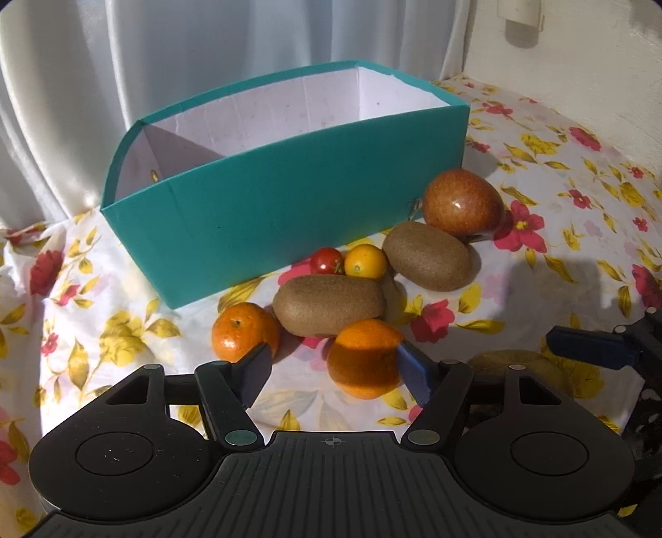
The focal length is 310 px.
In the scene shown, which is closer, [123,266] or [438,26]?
[123,266]

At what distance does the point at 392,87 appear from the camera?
303 mm

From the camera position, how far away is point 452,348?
19.4 cm

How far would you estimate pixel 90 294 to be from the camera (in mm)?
252

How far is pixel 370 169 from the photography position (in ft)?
0.70

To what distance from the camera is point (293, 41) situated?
1.262 ft

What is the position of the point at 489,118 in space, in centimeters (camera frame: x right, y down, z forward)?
(27.1, -26.5, 43.4)

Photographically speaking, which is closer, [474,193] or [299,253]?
[474,193]

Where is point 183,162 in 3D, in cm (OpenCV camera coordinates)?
(-18.5, -13.8, 33.8)

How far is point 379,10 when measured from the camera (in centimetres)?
39.8

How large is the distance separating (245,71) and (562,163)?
0.50 metres

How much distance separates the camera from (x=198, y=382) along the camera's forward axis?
0.09 metres

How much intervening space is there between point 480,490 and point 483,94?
0.70 m

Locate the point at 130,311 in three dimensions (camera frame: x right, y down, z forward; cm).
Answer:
(-17.9, 3.4, 23.4)

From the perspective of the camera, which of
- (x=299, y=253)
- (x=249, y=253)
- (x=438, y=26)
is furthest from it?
(x=438, y=26)

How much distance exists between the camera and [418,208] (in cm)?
26.8

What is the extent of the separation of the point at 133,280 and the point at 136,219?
0.398 feet

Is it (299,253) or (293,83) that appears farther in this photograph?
(293,83)

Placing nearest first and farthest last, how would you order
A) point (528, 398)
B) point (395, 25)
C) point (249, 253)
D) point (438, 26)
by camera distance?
point (528, 398)
point (249, 253)
point (395, 25)
point (438, 26)

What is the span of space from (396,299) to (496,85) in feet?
2.17

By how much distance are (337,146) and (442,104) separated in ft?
0.44

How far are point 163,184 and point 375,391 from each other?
0.556 ft

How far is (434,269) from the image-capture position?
20.4 centimetres
